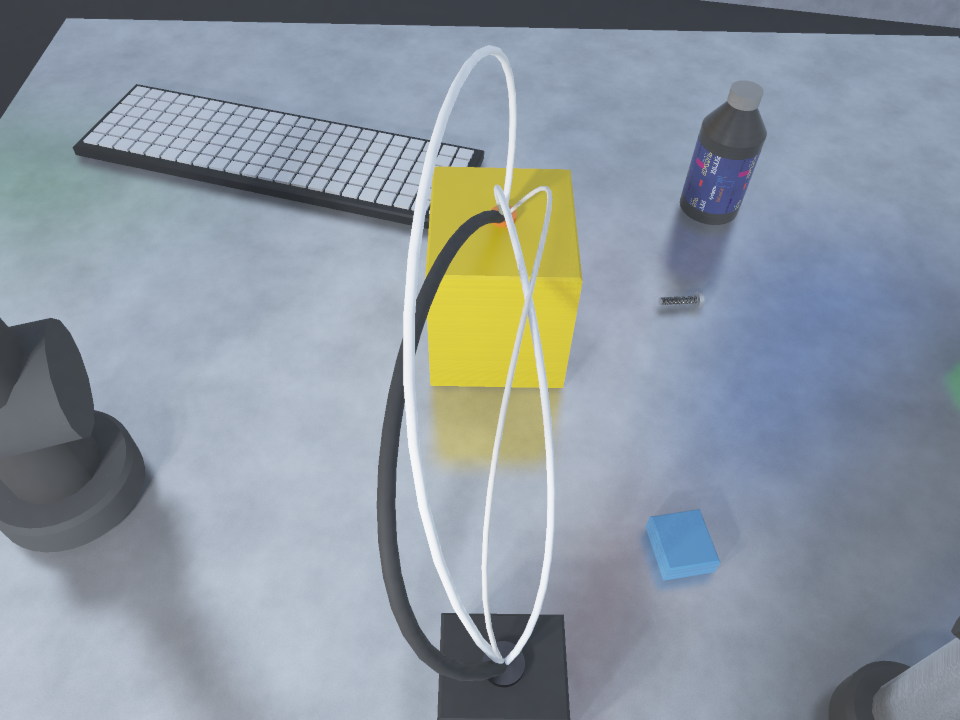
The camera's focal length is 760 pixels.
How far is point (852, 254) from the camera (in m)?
0.78
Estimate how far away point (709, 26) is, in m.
2.56
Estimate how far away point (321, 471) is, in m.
0.61
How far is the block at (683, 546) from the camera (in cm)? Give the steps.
Actual span ≈ 4.6 cm
Edges: (672, 513), (693, 575)
Span in the image = √((693 − 672)² + (575 − 513)²) = 65 px
Distance from the camera = focal length × actual span / span in the image = 760 × 4.6 / 65 = 53.8 cm
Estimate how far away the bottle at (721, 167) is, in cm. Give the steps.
Actual span ≈ 14.6 cm
Edges: (703, 223), (750, 81)
Span in the image = √((750 − 703)² + (223 − 81)²) = 150 px
Distance from the camera = focal length × actual span / span in the image = 760 × 14.6 / 150 = 74.0 cm
